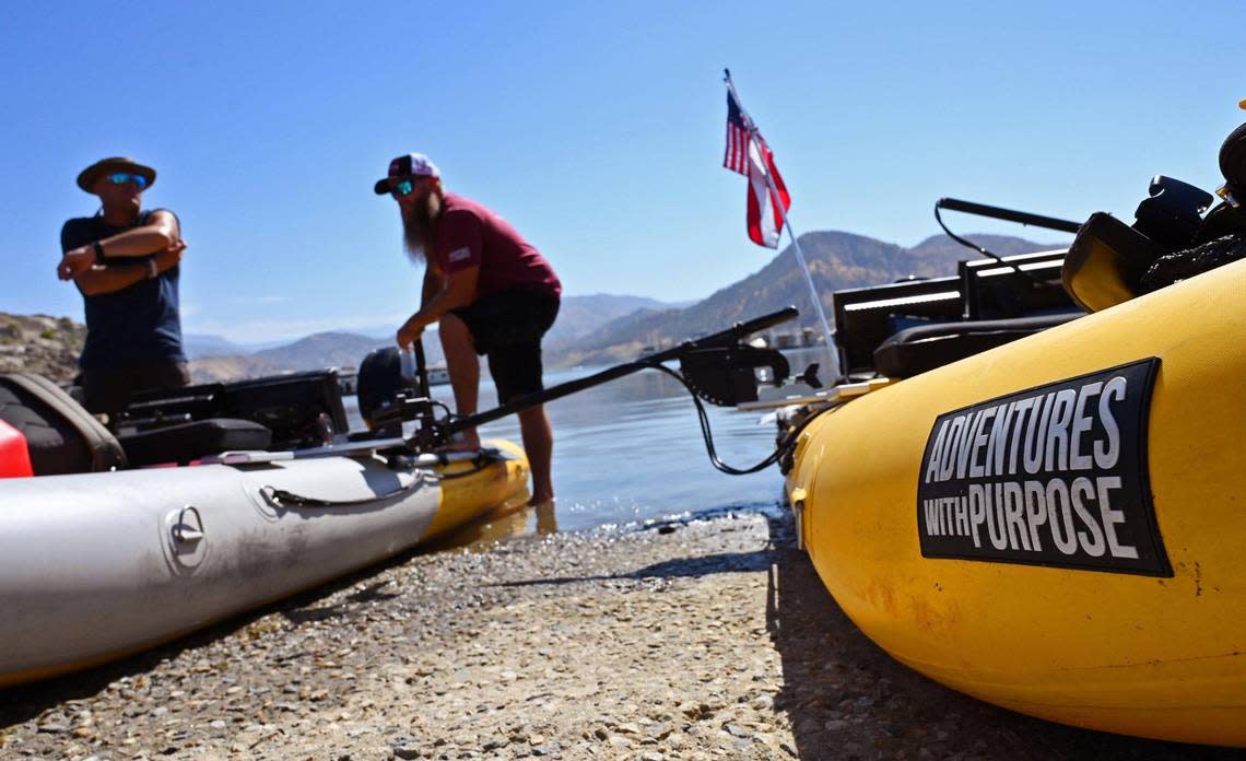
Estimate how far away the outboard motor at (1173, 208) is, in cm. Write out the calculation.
Endpoints: (1186, 182), (1156, 243)
Physical span: about 15.1 cm
Span in pixels = sqrt((1186 - 1156)^2 + (243 - 182)^2) = 68 px
Focal length: about 900 px
Distance = focal length * physical span / span in pixels = 900 * 15.1 / 68 = 199.9 cm
